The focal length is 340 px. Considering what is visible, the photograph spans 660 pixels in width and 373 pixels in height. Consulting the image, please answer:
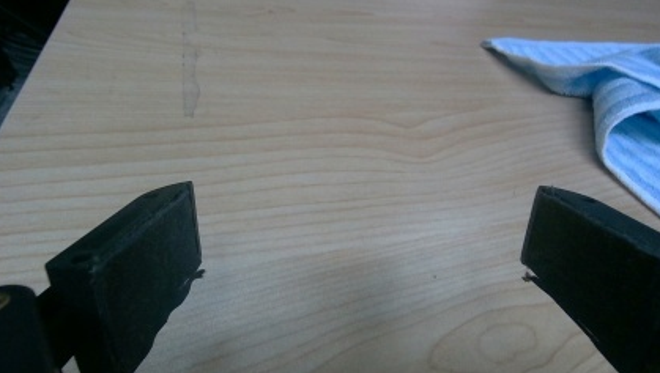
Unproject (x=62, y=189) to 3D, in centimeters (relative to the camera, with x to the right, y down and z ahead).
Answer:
(-10.9, 0.1, 13.8)

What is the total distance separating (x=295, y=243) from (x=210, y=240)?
0.108 feet

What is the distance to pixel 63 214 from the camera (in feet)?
0.429

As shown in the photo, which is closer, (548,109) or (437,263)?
(437,263)

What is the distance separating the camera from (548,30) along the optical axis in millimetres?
336

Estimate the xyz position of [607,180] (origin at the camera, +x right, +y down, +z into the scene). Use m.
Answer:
(0.158, -0.004, 0.194)

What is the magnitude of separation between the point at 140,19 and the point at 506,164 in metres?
0.255

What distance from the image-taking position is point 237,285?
0.123 m

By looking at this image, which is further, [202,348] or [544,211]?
[202,348]

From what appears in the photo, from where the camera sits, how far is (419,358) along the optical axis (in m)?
0.115

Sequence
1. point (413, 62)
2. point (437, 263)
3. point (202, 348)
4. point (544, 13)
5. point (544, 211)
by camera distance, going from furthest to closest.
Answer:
point (544, 13), point (413, 62), point (437, 263), point (202, 348), point (544, 211)

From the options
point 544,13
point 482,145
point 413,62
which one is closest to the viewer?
point 482,145

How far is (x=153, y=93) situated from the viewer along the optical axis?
18.6cm

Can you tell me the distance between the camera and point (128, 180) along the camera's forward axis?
146 millimetres

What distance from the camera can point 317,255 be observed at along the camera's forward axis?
0.135 m

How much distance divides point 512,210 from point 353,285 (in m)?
0.093

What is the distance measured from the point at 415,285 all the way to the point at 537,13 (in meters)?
0.374

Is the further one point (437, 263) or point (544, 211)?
point (437, 263)

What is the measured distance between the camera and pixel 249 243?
135 mm

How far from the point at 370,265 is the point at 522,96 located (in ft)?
0.614

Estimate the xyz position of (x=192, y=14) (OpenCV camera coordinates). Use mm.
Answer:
(-100, -125, 248)

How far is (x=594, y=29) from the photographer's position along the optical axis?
35.8 centimetres

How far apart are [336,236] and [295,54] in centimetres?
14.7
